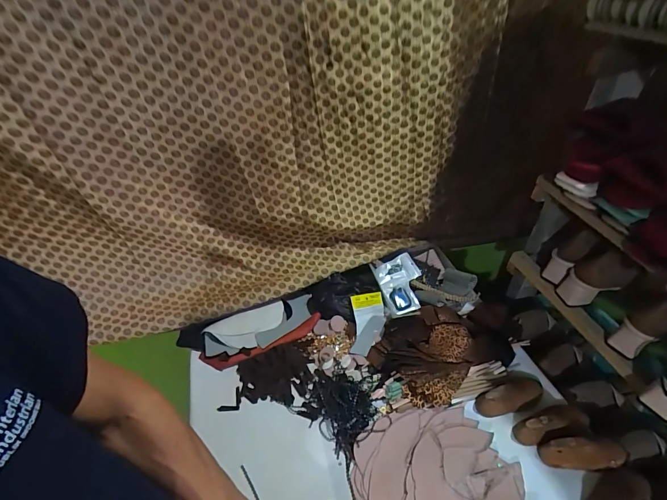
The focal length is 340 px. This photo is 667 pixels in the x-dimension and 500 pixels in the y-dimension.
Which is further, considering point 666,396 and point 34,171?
point 34,171

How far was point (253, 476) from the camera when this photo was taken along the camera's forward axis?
575 mm

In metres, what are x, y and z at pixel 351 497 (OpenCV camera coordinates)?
(0.029, 0.397, 0.539)

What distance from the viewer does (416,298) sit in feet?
2.609

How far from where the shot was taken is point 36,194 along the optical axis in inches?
24.49

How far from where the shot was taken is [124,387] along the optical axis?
340mm

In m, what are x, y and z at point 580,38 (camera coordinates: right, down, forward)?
(0.500, -0.428, 0.681)

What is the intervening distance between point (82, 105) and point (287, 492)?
72.1cm

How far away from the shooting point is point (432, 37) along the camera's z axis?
0.593 meters

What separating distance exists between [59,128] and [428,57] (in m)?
0.649

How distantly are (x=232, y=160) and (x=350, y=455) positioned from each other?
0.595 metres

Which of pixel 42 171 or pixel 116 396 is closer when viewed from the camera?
pixel 116 396

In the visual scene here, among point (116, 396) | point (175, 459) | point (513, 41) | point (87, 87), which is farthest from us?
point (513, 41)

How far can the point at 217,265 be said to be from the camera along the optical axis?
0.838 meters

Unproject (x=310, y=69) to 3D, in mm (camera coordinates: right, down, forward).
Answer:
(-41, -319, 595)

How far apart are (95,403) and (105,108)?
492 mm

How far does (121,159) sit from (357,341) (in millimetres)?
582

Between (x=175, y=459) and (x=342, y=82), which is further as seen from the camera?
(x=342, y=82)

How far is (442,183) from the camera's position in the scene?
0.836 meters

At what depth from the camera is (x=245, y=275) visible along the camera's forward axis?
85.0cm

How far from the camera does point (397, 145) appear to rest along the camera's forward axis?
0.736 m

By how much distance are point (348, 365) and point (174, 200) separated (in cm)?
50.2

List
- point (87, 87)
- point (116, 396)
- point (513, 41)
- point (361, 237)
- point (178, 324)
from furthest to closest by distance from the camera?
point (361, 237)
point (178, 324)
point (513, 41)
point (87, 87)
point (116, 396)
